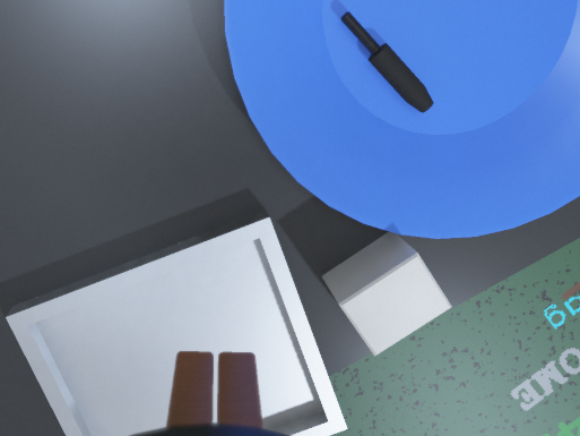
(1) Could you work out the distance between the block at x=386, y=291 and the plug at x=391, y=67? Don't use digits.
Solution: Eight centimetres.
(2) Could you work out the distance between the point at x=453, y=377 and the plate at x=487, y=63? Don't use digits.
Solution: Thirteen centimetres.
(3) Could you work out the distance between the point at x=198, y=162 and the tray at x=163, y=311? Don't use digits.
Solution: Six centimetres.
